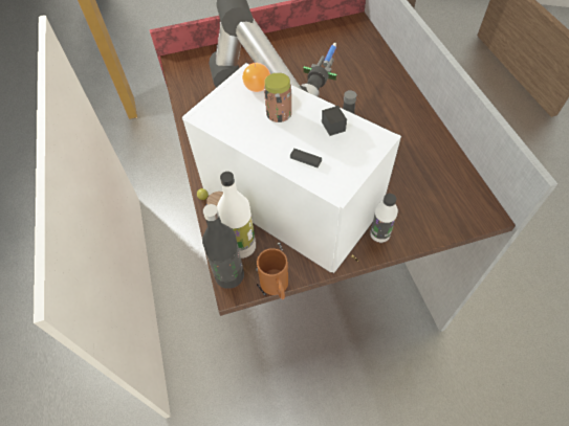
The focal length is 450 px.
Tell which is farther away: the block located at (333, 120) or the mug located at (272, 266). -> the mug
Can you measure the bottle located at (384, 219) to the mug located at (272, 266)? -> 30.2 centimetres
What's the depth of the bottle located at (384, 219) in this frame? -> 112.2 centimetres
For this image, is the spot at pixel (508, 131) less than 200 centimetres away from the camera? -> yep
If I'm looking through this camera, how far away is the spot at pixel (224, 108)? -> 109.0 centimetres
